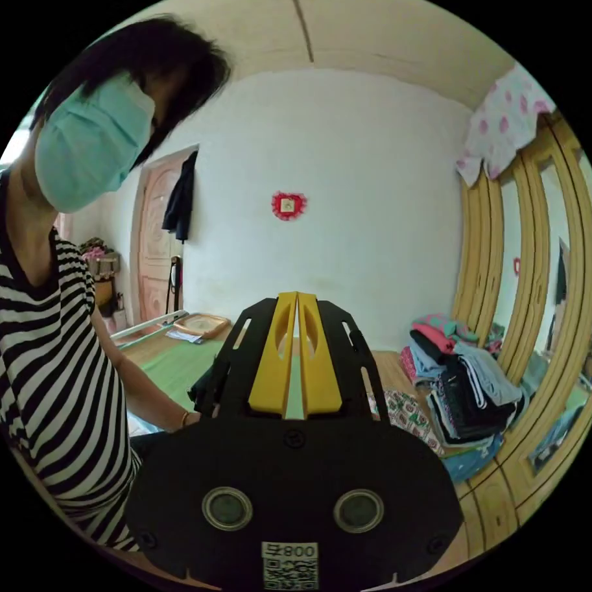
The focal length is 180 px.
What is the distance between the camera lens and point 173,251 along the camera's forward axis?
263.7 cm

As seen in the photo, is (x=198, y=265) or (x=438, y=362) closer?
(x=438, y=362)

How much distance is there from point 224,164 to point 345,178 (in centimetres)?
164.2

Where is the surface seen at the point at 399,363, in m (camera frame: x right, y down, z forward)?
(1.120, 0.723, 1.706)

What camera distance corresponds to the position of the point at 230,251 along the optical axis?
2238 millimetres

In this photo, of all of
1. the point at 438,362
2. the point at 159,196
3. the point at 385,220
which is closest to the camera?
the point at 438,362

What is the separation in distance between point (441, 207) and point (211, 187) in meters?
3.01

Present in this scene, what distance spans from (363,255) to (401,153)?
4.646 ft

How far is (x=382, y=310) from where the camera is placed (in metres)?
1.98

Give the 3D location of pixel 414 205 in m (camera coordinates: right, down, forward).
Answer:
(1.383, -1.061, 1.706)

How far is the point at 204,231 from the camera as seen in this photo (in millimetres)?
2259

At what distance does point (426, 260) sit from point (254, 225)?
2113mm

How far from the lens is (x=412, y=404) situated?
103.9 cm

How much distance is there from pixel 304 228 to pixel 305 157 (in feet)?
2.93

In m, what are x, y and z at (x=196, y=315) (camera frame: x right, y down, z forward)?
(-1.491, 0.286, 2.485)

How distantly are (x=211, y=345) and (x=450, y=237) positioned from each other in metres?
3.14

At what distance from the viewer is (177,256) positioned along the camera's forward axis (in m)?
2.51

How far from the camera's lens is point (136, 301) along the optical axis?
275.3cm

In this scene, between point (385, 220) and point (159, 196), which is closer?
point (385, 220)

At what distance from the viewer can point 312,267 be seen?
2.08 m

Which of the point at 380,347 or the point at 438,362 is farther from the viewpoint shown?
the point at 380,347

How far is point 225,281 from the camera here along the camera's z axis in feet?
7.63

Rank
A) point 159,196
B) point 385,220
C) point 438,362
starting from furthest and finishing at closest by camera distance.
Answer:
point 159,196
point 385,220
point 438,362
